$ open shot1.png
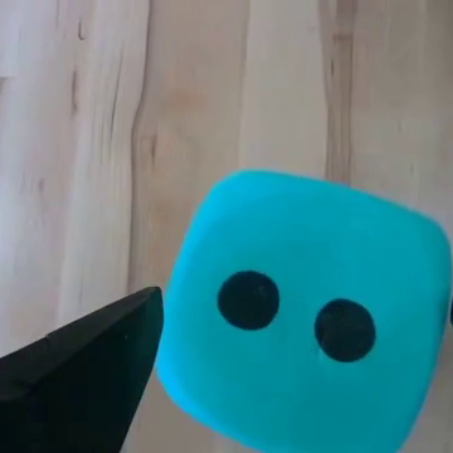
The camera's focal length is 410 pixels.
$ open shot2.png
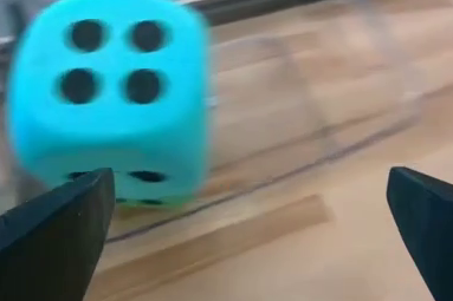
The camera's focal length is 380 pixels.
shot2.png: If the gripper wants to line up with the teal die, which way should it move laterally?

Left

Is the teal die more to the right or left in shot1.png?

Right

